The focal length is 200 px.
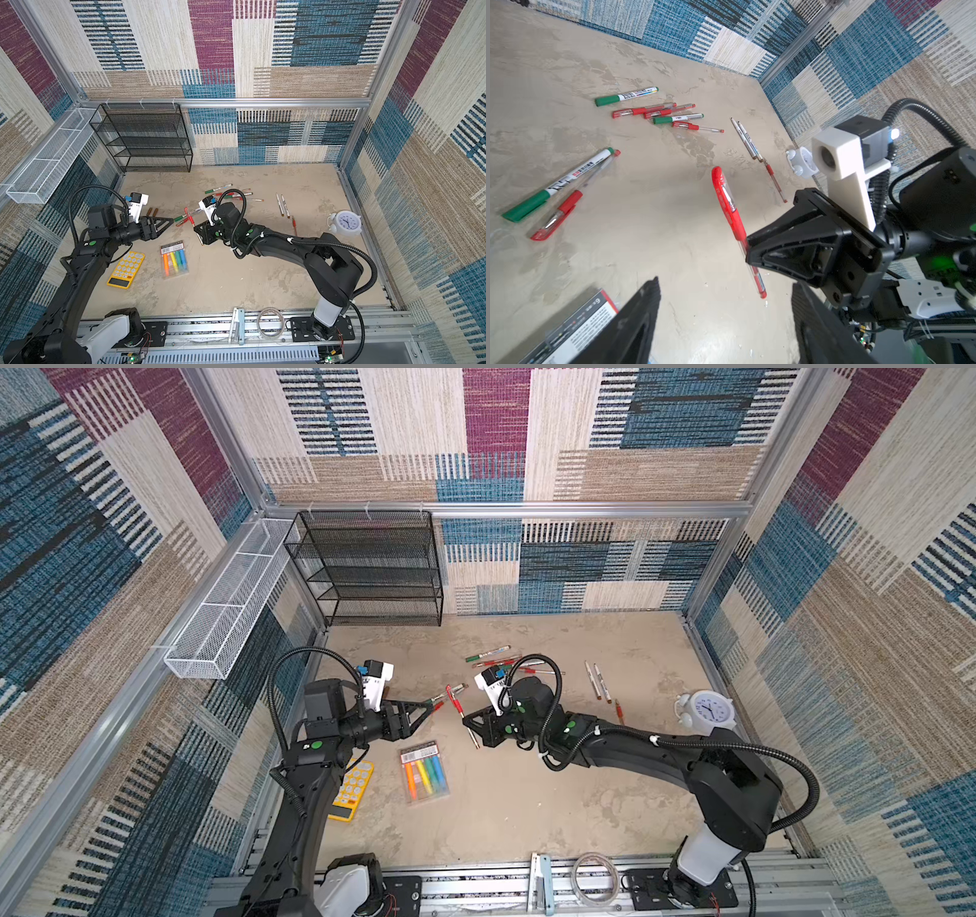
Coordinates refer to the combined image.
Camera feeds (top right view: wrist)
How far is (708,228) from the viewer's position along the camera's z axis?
37.5 centimetres

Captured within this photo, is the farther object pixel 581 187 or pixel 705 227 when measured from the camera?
pixel 705 227

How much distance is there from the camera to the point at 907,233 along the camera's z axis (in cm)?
21.0

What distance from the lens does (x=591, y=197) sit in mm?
269

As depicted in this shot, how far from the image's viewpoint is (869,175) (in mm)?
164

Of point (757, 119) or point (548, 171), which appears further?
point (757, 119)

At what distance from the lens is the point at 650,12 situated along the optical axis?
452 millimetres

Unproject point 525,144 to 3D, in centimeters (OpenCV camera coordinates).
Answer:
(-25.9, -4.3, 24.3)

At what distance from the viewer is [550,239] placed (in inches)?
8.82

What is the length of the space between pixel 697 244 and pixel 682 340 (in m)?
0.122

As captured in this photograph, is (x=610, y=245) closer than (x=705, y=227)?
Yes

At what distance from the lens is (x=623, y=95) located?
0.358 m

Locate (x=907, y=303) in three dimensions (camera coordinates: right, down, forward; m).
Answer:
(0.345, 0.225, 0.424)

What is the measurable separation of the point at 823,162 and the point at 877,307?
17.98 inches

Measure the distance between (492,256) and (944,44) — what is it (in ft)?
3.263

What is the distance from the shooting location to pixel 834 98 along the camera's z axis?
0.764 meters

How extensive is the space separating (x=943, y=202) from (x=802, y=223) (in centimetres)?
11.5
